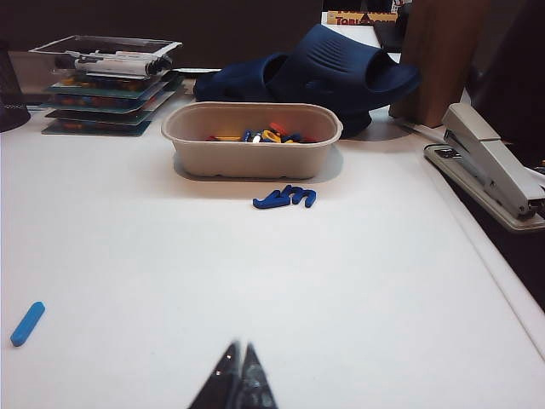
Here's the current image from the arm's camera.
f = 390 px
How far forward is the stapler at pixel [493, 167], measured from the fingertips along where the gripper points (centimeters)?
27.0 centimeters
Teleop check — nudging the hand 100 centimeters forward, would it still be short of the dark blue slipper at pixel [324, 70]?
nope
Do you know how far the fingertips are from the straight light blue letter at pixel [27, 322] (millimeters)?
222 millimeters
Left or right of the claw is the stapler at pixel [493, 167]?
right
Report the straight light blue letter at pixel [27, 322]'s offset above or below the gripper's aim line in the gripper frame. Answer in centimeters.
down: 11.6 centimeters
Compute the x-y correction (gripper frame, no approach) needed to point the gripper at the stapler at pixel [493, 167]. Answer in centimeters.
right: 20.5 centimeters / down: 8.0 centimeters
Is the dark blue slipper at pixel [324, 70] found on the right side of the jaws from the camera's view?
yep
